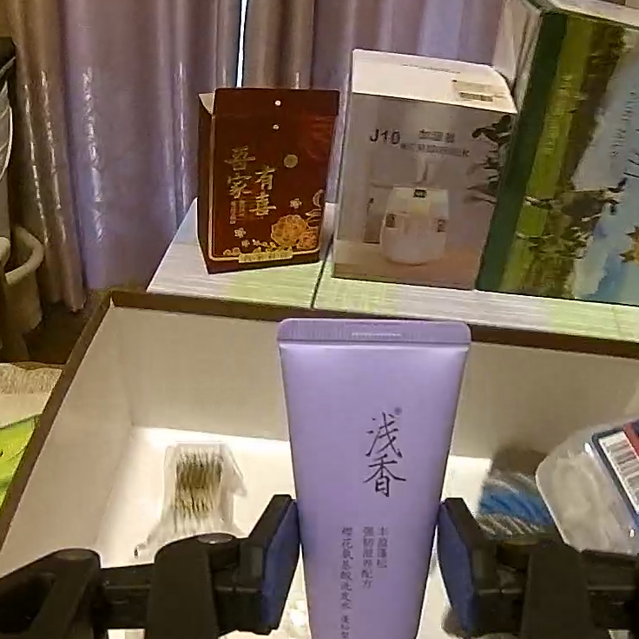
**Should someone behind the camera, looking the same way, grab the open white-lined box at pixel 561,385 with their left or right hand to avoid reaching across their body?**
right

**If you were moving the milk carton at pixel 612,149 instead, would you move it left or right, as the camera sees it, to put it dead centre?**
left

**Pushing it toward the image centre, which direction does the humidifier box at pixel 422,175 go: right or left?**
left

